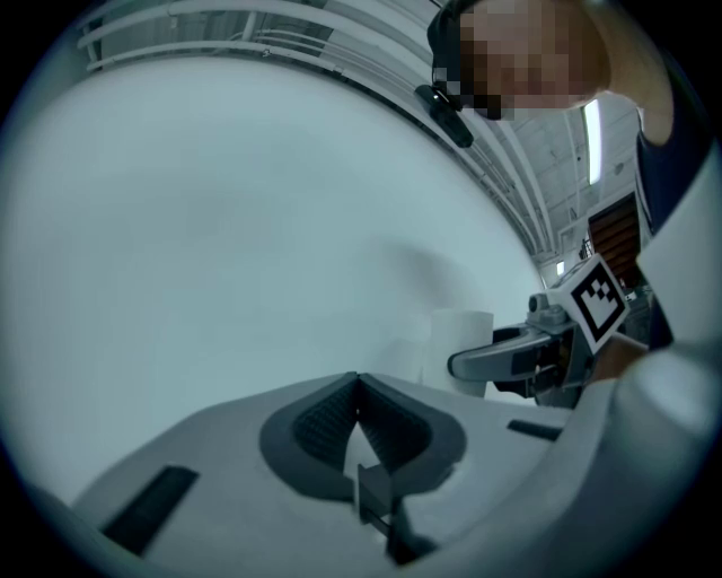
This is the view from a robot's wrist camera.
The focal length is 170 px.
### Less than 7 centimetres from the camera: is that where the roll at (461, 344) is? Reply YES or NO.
NO

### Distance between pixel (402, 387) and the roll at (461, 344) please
9.6 centimetres

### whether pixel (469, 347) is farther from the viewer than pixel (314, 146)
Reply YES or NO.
NO

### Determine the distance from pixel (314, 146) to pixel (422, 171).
37.9 centimetres

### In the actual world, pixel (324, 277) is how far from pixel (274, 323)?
6.7 centimetres

